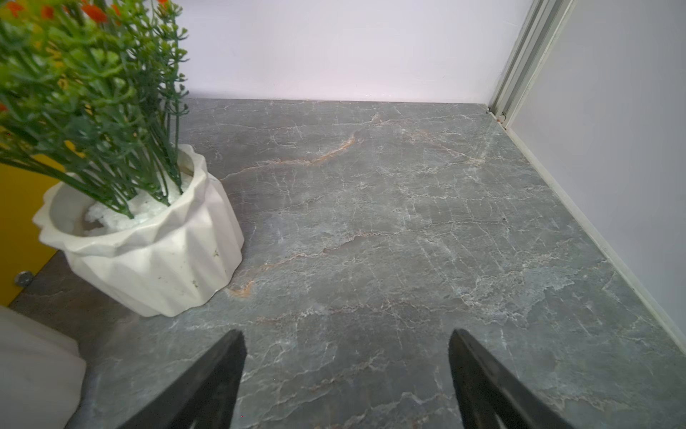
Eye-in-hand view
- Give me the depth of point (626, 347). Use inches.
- That's 6.3 in.
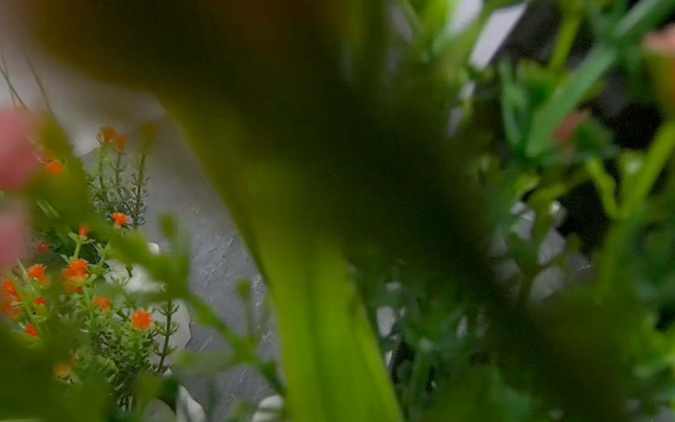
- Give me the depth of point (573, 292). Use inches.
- That's 1.9 in.
